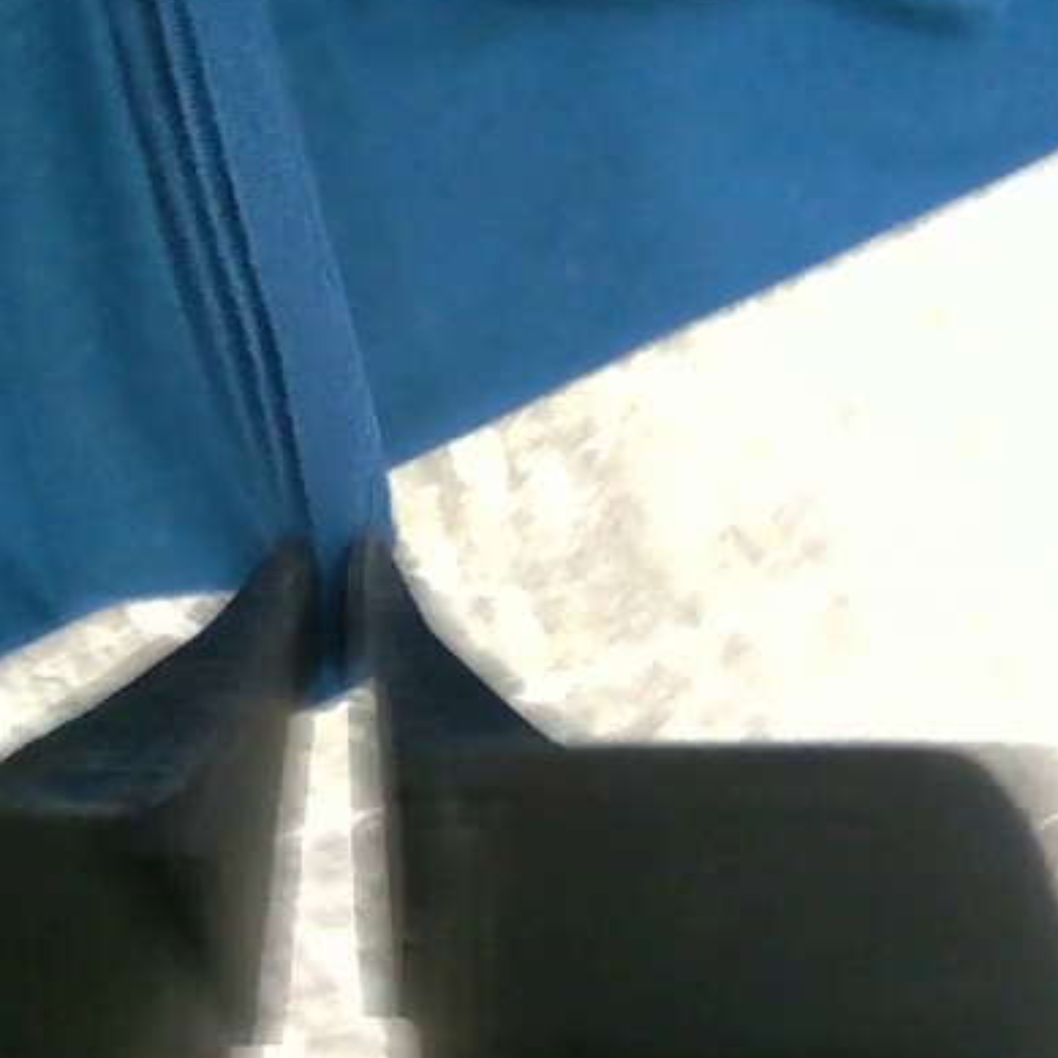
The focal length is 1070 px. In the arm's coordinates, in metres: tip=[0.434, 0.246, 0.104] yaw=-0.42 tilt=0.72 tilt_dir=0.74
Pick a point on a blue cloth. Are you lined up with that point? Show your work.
Blue cloth: at (12, 186)
Spot straight below the gripper: (280, 505)
Offset right in the image ≈ -0.039 m
Offset up in the image ≈ 0.053 m
Image right, in the arm's axes = (cos(yaw), sin(yaw)) = (cos(-0.42), sin(-0.42)) = (0.913, -0.408)
Image up, in the arm's axes = (-sin(yaw), cos(yaw)) = (0.408, 0.913)
Move = offset right × image right + offset up × image up = -0.039 × (0.913, -0.408) + 0.053 × (0.408, 0.913) = (-0.014, 0.064) m
Goal = tip + move = (0.434, 0.246) + (-0.014, 0.064) = (0.420, 0.310) m
Length of the move = √((-0.014)² + 0.064²) = 0.066 m
Lined up (within 0.02 m)? 0.066 ≥ 0.02, so no
